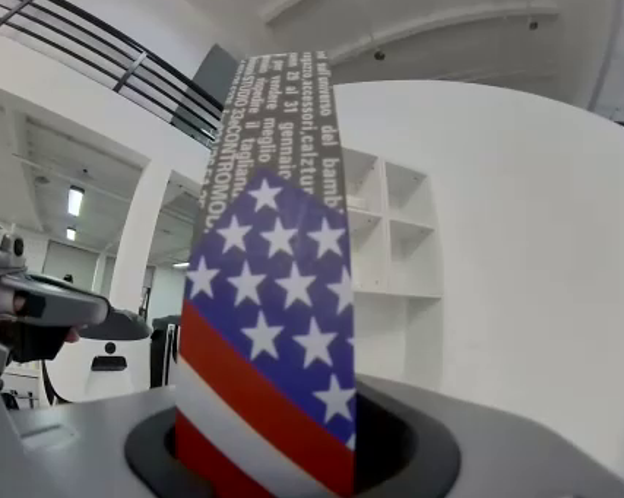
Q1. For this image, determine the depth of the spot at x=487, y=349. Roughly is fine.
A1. 73 centimetres

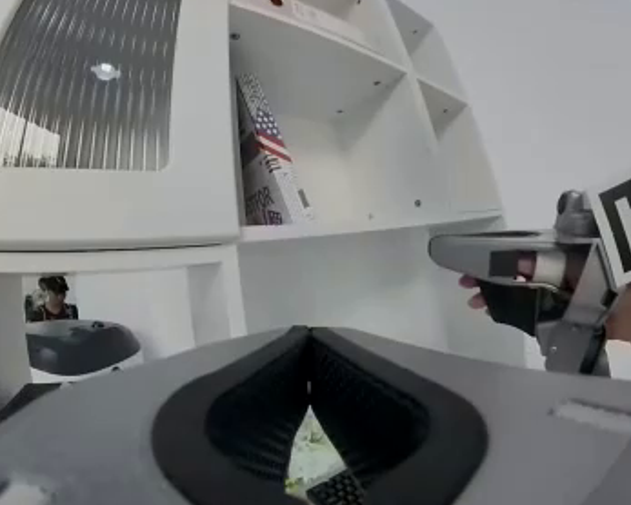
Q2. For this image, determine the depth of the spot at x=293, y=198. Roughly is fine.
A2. 37 centimetres

